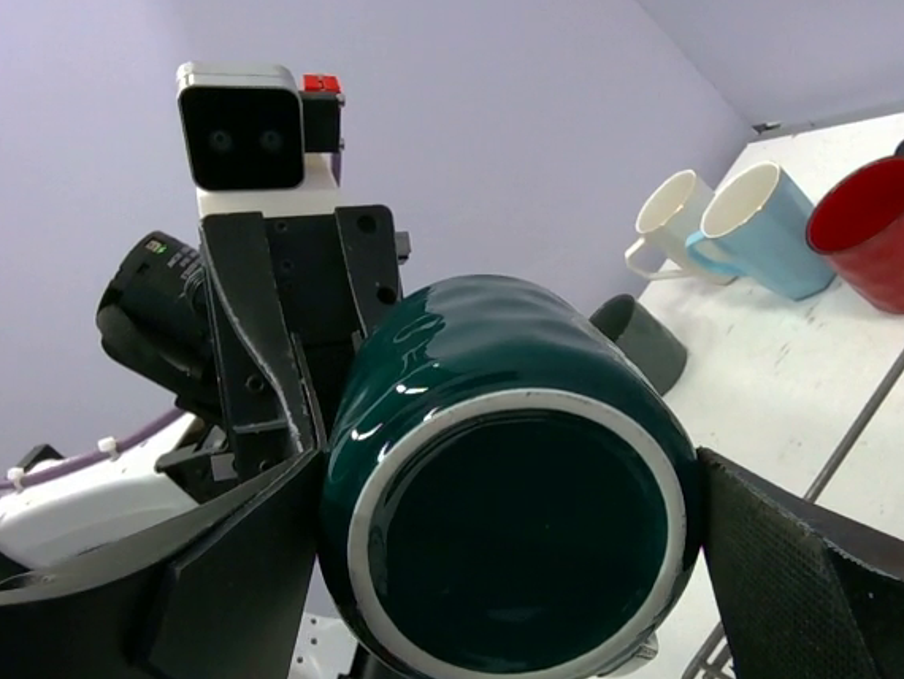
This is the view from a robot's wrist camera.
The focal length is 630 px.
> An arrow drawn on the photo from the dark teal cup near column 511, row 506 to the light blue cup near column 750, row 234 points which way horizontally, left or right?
right
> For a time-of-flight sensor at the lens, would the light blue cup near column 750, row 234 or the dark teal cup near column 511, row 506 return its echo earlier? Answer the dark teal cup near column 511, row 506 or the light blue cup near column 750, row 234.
the dark teal cup
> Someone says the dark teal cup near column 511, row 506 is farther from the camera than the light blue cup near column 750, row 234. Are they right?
no
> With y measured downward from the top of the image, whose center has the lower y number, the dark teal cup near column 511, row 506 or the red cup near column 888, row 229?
the red cup
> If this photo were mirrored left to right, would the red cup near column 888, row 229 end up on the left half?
yes
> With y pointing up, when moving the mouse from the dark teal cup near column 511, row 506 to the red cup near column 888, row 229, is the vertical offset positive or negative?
positive
